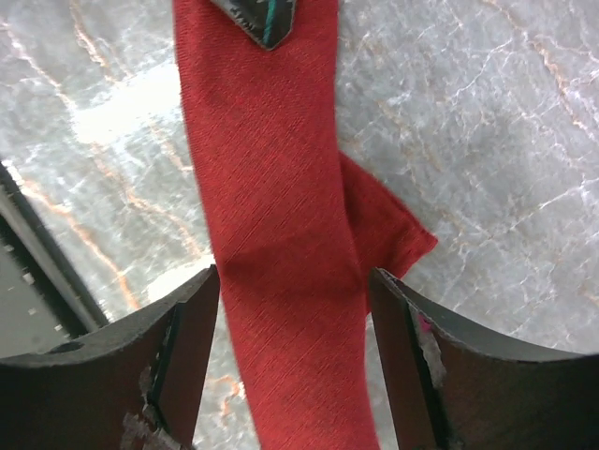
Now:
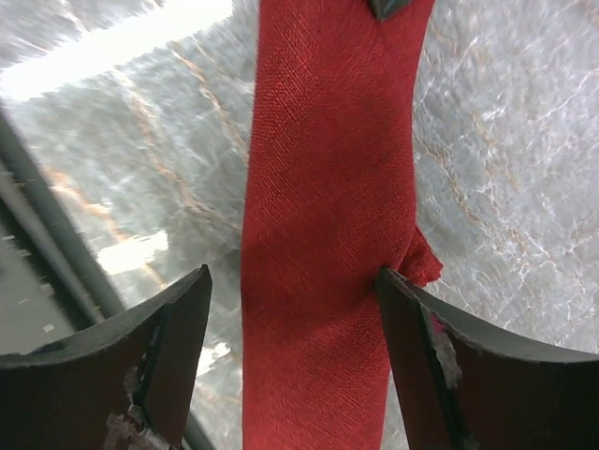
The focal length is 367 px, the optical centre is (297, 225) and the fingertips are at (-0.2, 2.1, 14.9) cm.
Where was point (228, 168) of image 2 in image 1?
[161, 168]
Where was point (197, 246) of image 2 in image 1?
[144, 237]
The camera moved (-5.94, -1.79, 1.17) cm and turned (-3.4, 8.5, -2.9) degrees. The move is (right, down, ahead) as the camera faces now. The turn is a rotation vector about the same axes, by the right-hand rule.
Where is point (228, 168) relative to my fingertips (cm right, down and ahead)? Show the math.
In image 1: (161, 168)
Lens distortion: small
Without the rotation = (161, 168) rotated by (3.4, -8.5, 2.9) degrees = (97, 132)
Parallax in x = 97 − 228 = -131 px
Pixels from centre = 97 − 297 = -200 px
Depth = (focal length × move right − pixels from centre × move ahead) / parallax = (367 × (-5.94) − (-200) × 1.17) / (-131) = (-2179.98 − (-234)) / (-131) = -1945.98 / (-131) = 14.9 cm
Right of the camera = (x − centre x) × depth / focal length = (228 − 297) × 14.9 / 367 = -2.8 cm
Down from the camera = (y − centre y) × depth / focal length = (168 − 225) × 14.9 / 367 = -2.3 cm
From the fingertips = (right, down, depth) − fingertips = (-2.8, -2.3, 14.9) − (-0.2, 2.1, 14.9) = (-2.6, -4.4, 0.0) cm
Between the fingers? no
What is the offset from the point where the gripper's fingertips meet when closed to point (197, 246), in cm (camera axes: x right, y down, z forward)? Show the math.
In image 1: (144, 237)
Lens distortion: small
Without the rotation = (144, 237) rotated by (3.4, -8.5, 2.9) degrees = (75, 205)
Parallax in x = 75 − 197 = -122 px
Pixels from centre = 75 − 297 = -222 px
Depth = (focal length × move right − pixels from centre × move ahead) / parallax = (367 × (-5.94) − (-222) × 1.17) / (-122) = (-2179.98 − (-259.74)) / (-122) = -1920.24 / (-122) = 15.7 cm
Right of the camera = (x − centre x) × depth / focal length = (197 − 297) × 15.7 / 367 = -4.3 cm
Down from the camera = (y − centre y) × depth / focal length = (246 − 225) × 15.7 / 367 = 0.9 cm
From the fingertips = (right, down, depth) − fingertips = (-4.3, 0.9, 15.7) − (-0.2, 2.1, 14.9) = (-4.1, -1.2, 0.8) cm
Between the fingers? maybe
